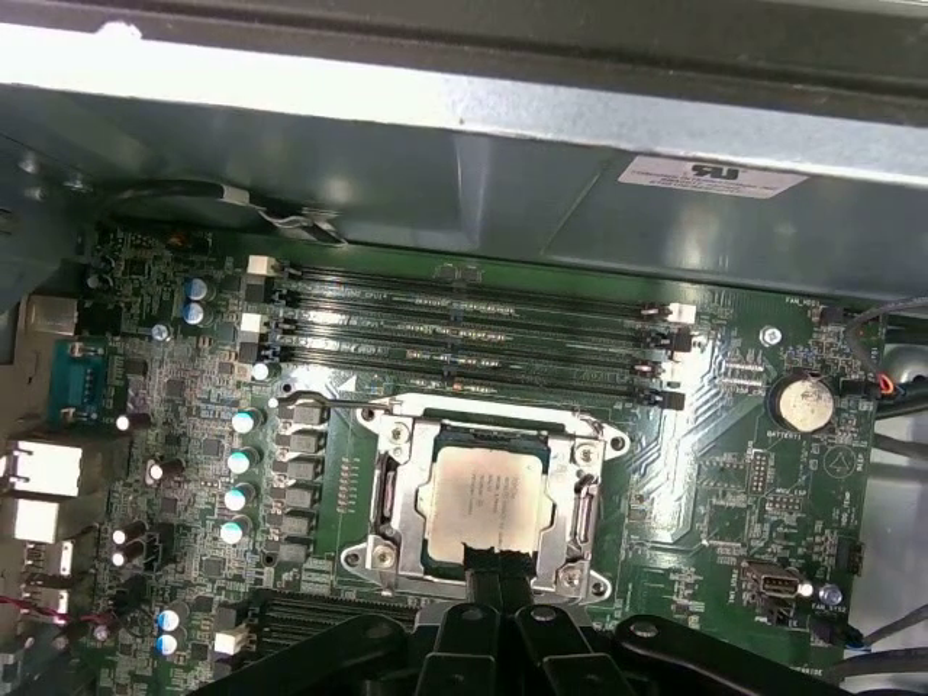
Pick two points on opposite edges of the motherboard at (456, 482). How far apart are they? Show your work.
Real size ~ 28.3 cm
Opposite edges: (129, 461), (861, 510)
Apparent size = sqrt((861 - 129)**2 + (510 - 461)**2) = 734 px
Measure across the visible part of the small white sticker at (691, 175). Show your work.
Real size ~ 3.0 cm
Opposite edges: (628, 168), (789, 187)
Apparent size = sqrt((789 - 628)**2 + (187 - 168)**2) = 162 px
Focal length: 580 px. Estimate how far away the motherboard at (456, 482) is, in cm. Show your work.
Distance = focal length * real size / apparent size = 580 * 28.3 / 734 = 22.4 cm
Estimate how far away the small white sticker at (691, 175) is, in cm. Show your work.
Distance = focal length * real size / apparent size = 580 * 3.0 / 162 = 10.7 cm
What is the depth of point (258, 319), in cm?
20.1
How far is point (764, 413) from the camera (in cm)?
21.8
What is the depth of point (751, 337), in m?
0.217
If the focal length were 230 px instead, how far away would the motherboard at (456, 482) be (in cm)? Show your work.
Distance = focal length * real size / apparent size = 230 * 28.3 / 734 = 8.9 cm
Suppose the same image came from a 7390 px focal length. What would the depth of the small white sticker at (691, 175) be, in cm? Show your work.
Distance = focal length * real size / apparent size = 7390 * 3.0 / 162 = 136.9 cm
